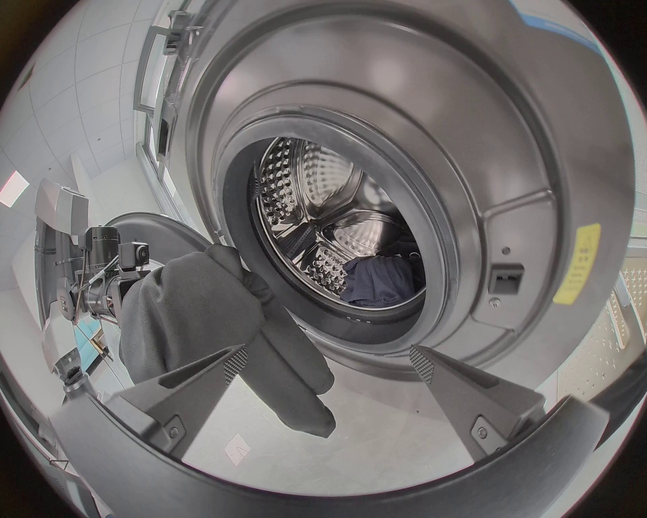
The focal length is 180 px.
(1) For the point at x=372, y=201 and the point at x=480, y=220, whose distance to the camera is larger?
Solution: the point at x=372, y=201
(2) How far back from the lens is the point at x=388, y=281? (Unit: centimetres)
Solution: 32.4 centimetres
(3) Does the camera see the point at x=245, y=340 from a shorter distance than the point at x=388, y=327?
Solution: yes
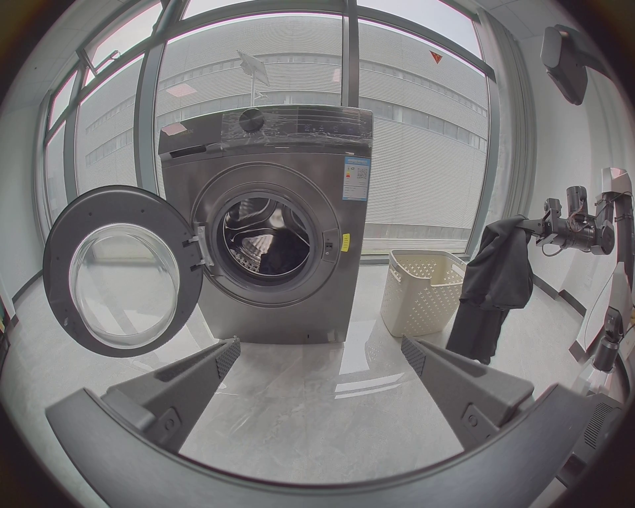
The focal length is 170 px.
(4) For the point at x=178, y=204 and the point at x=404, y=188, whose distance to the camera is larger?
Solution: the point at x=404, y=188
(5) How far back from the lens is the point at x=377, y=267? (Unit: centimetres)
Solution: 134.4 centimetres
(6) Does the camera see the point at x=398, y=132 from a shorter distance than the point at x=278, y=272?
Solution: no
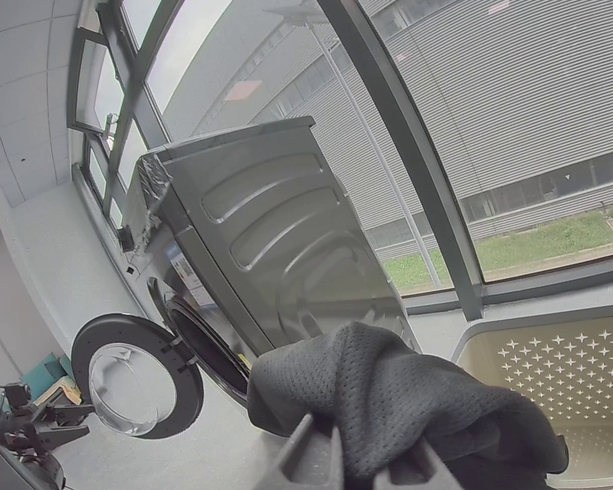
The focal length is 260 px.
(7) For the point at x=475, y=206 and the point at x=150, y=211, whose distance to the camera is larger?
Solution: the point at x=475, y=206
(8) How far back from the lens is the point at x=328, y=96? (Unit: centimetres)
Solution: 88.3 centimetres
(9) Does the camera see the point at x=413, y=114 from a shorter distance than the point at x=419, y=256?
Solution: yes
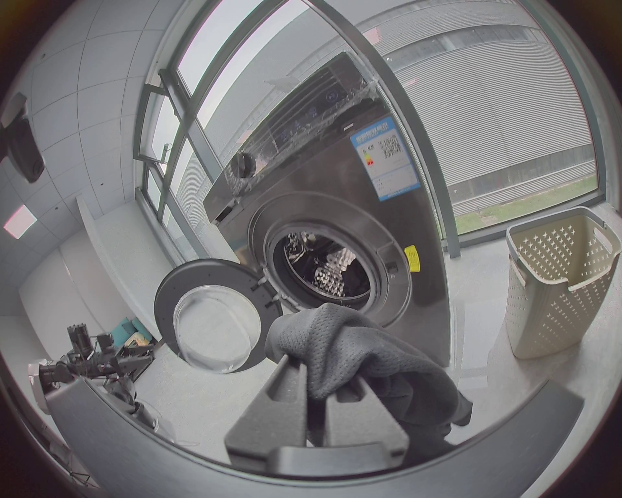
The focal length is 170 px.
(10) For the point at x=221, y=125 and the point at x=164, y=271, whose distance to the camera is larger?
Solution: the point at x=164, y=271
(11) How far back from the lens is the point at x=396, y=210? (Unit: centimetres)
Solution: 25.0 centimetres
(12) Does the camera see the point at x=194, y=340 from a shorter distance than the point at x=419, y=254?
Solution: no
